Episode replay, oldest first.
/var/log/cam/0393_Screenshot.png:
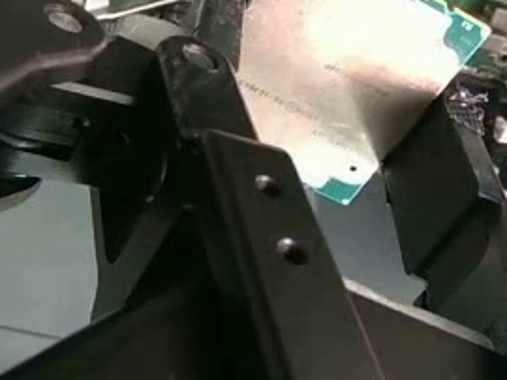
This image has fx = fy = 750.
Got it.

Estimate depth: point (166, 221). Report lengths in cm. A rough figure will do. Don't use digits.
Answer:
Ten centimetres.
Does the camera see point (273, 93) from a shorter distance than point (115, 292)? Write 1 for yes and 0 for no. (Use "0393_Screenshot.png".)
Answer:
0
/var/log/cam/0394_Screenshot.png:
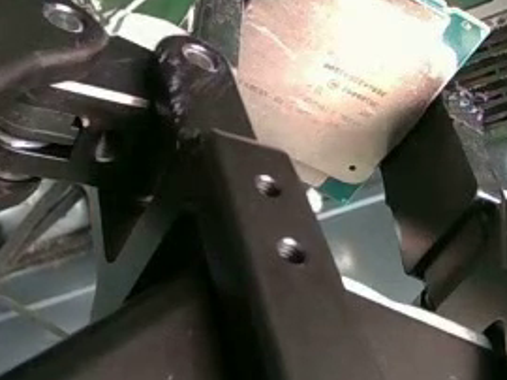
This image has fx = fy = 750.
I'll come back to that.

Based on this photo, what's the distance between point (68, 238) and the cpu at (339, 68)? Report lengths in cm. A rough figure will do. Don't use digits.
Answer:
Twenty-two centimetres.
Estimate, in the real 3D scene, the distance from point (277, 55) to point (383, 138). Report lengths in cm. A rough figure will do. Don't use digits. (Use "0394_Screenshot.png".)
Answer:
Three centimetres.
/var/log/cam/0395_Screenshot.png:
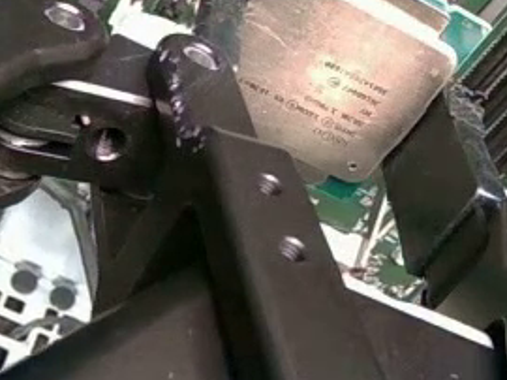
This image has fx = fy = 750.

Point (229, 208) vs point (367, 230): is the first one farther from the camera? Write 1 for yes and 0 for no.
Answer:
0
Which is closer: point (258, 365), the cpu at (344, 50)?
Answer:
Point (258, 365).
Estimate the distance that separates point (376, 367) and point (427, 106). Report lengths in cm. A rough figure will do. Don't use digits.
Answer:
Eight centimetres.
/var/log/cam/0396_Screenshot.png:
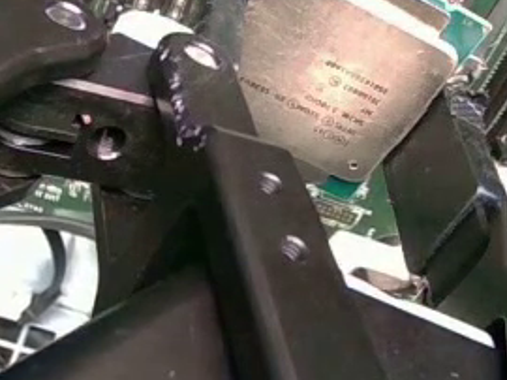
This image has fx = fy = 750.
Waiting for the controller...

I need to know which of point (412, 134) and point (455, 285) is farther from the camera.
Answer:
Point (412, 134).
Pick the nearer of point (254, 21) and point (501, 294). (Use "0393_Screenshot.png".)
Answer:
Point (501, 294).
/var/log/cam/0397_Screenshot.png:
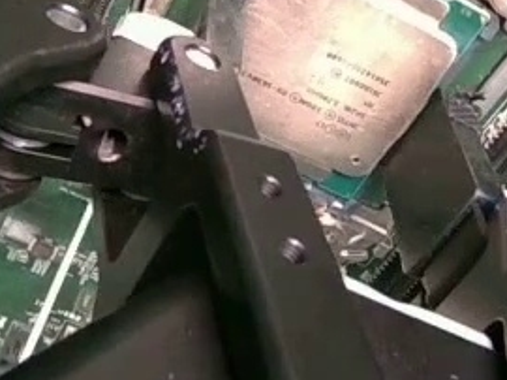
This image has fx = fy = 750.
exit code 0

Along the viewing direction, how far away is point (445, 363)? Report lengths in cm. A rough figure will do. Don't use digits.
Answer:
Nine centimetres.
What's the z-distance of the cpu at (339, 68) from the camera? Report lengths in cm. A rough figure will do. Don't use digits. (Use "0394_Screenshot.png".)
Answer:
Fourteen centimetres.
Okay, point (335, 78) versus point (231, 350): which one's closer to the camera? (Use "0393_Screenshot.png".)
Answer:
Point (231, 350).
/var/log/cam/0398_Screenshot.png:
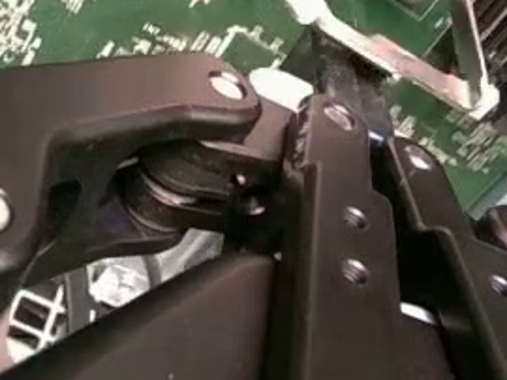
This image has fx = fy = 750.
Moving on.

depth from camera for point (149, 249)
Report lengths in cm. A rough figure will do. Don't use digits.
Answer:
Eleven centimetres.
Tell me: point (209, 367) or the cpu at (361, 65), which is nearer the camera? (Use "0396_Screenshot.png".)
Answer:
Point (209, 367).
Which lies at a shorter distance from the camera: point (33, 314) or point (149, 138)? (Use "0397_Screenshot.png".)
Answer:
Point (149, 138).
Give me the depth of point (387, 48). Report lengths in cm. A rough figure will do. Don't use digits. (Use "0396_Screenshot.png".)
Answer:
Thirteen centimetres.
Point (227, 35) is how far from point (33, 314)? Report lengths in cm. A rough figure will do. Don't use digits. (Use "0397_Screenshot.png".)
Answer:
Eleven centimetres.
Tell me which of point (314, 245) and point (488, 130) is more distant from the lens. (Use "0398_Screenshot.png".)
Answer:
Point (488, 130).
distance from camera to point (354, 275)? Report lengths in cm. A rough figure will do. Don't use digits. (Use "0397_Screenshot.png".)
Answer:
Nineteen centimetres.
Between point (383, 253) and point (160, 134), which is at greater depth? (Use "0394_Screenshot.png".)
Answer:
Point (383, 253).
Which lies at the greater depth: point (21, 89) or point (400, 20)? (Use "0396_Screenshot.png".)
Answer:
Point (400, 20).
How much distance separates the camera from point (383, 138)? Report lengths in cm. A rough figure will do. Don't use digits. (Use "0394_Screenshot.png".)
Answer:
Fifteen centimetres.
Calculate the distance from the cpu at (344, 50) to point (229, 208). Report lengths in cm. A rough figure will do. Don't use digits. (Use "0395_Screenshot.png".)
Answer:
Six centimetres.
